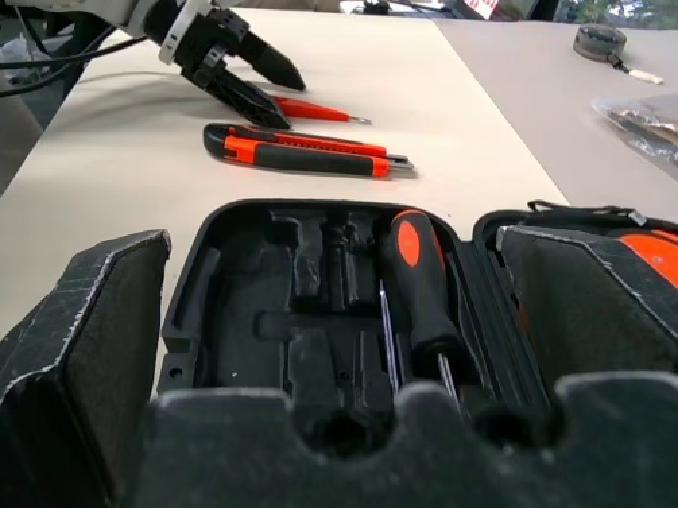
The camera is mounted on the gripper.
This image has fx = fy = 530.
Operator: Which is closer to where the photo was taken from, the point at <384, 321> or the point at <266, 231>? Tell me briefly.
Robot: Should be the point at <384, 321>.
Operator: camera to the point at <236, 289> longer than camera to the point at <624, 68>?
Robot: no
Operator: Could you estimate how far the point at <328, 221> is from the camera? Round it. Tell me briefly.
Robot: Close to 0.30 m.
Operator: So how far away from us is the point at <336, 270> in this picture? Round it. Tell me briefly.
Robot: Depth: 0.28 m.
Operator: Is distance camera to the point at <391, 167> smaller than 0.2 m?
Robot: no
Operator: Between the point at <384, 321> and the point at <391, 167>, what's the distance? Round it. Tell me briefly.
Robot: Just about 0.17 m.
